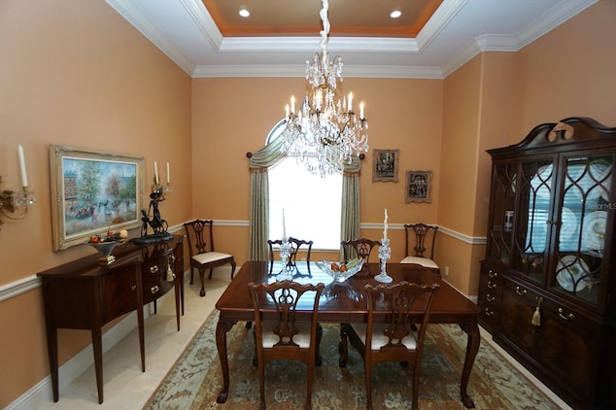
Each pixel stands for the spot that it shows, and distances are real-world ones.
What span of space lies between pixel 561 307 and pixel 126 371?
363 cm

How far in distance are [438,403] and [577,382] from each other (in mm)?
1022

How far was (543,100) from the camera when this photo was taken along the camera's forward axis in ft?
9.23

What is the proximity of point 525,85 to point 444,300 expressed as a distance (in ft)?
9.30

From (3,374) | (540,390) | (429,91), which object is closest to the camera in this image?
(3,374)

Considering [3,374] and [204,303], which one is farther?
[204,303]

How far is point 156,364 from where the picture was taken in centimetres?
231

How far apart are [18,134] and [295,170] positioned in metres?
3.09

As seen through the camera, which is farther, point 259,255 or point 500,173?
point 259,255

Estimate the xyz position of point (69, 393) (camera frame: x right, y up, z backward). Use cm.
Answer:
(-182, -144, -197)

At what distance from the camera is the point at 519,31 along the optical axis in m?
2.97

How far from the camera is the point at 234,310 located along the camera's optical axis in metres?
1.84

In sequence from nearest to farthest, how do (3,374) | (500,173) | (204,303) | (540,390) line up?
(3,374) < (540,390) < (500,173) < (204,303)

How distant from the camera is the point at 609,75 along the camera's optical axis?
85.7 inches

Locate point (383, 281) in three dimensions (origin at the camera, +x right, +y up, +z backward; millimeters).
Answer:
(672, -684, -2320)

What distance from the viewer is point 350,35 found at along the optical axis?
350 centimetres

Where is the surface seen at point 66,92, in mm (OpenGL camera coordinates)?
(-1891, 877, -2034)

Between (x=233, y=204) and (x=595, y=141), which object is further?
(x=233, y=204)

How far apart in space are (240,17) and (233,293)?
3.28 metres

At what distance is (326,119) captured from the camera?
232 centimetres

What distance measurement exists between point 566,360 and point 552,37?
3.08 m

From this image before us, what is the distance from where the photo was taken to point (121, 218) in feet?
8.62

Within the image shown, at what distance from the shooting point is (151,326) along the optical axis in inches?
114
